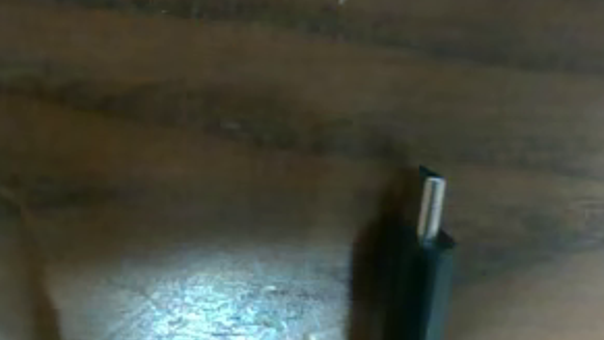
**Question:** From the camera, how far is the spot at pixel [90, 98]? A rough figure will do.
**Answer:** 7cm.

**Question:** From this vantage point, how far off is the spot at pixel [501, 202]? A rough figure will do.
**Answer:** 9cm.

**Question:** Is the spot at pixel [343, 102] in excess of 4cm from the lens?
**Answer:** Yes.

